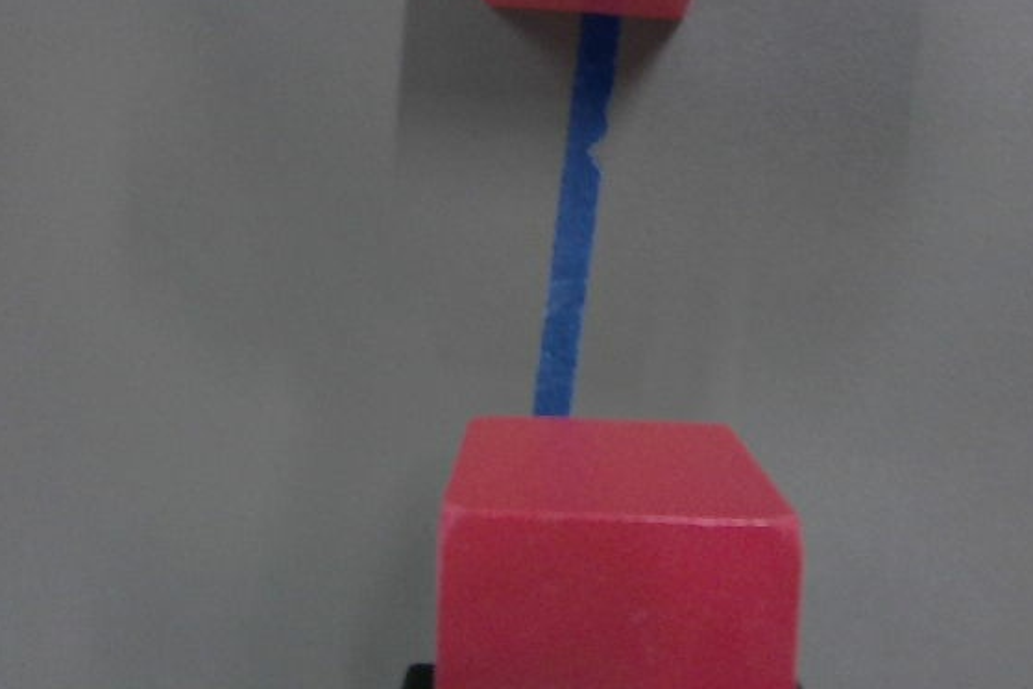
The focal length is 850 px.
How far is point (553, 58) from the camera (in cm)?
21.3
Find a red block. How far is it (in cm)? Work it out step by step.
Location: (618, 555)
Edge pixels: (440, 554), (801, 554)
Size in pixels = 801 - 440 = 361 px
Real size ~ 4.8 cm
Depth = focal length * real size / size in pixels = 850 * 4.8 / 361 = 11.3 cm
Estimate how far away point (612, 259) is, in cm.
21.5
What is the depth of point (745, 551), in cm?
11.4
